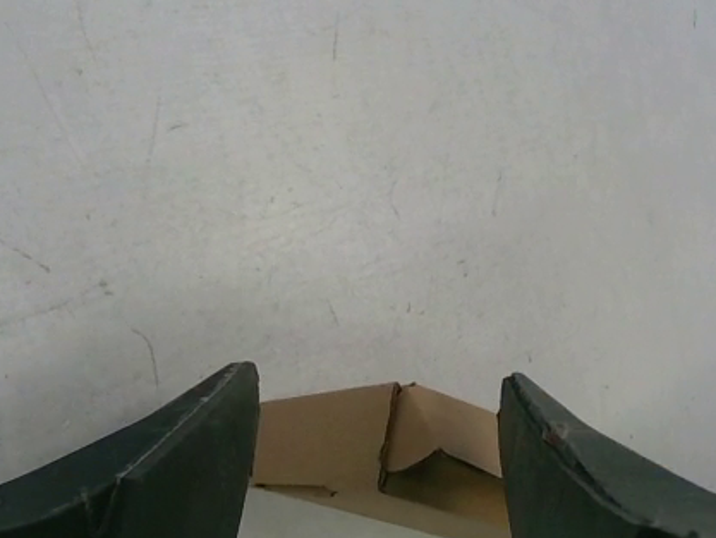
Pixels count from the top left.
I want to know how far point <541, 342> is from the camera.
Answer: 30.9 centimeters or so.
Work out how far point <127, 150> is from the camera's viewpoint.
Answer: Estimated at 21.7 centimeters.
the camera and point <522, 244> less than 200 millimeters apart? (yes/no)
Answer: no
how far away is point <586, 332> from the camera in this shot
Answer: Roughly 32.9 centimeters from the viewpoint.
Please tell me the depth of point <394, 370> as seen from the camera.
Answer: Somewhere near 25.8 centimeters.
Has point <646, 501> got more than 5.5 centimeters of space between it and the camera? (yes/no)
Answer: yes
